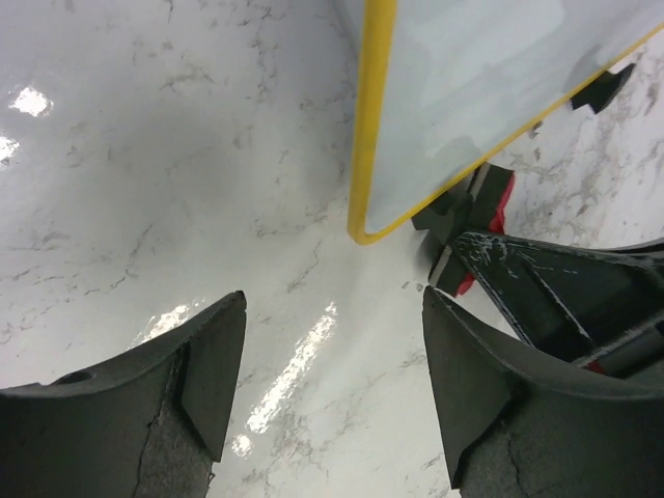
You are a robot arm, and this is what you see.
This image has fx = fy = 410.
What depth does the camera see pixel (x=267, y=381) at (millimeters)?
Maybe 199mm.
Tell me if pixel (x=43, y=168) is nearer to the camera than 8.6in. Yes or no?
yes
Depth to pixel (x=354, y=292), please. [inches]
It's roughly 8.4in from the lens.
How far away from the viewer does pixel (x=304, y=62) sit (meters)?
Roughly 0.172m.
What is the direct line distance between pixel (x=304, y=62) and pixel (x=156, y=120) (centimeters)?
I get 6.6cm.
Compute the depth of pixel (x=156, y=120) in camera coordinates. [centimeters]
It's 14.7cm away.
